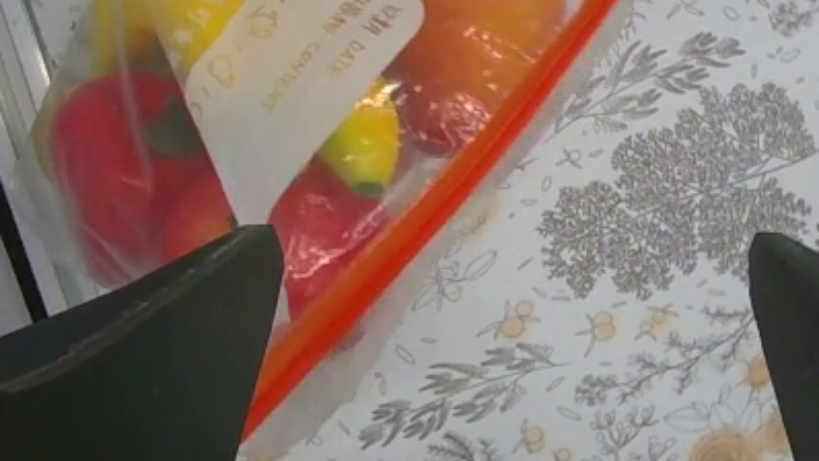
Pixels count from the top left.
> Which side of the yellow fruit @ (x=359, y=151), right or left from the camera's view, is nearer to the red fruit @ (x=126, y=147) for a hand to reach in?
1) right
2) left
2
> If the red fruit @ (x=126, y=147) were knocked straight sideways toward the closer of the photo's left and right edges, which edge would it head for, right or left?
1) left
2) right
1
